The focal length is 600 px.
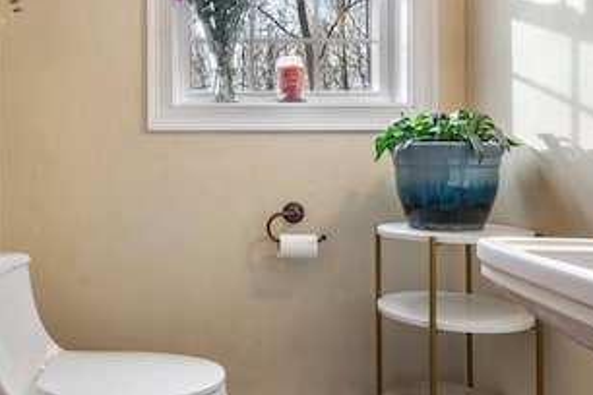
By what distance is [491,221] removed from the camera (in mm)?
1948

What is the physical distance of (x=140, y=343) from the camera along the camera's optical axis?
1913 mm

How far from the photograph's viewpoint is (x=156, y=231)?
1.91m

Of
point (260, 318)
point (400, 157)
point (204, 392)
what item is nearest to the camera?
point (204, 392)

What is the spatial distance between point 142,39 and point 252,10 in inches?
16.8

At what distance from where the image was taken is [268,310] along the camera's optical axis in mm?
1994

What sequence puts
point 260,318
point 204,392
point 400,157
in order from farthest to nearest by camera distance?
point 260,318 > point 400,157 > point 204,392

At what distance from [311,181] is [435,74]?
0.54 meters

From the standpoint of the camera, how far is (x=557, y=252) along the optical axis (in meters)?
1.04

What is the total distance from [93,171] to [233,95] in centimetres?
53

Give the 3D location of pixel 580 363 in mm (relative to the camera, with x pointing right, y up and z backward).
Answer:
(657, -389, -1611)

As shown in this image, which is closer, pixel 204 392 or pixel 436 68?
pixel 204 392

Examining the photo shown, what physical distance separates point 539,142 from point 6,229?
1.59m

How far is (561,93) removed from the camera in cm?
164

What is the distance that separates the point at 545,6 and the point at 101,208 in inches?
54.9

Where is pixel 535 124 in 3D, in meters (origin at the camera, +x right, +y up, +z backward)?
(0.62, 0.20, -1.75)

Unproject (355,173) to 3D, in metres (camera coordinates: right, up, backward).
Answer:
(0.18, 0.08, -2.03)

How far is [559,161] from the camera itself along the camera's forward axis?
5.43 feet

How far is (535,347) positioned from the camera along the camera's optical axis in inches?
69.6

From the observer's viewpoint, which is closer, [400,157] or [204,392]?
[204,392]

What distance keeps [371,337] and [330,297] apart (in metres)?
0.19

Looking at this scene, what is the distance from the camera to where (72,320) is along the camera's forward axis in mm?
1861

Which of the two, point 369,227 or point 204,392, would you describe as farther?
point 369,227
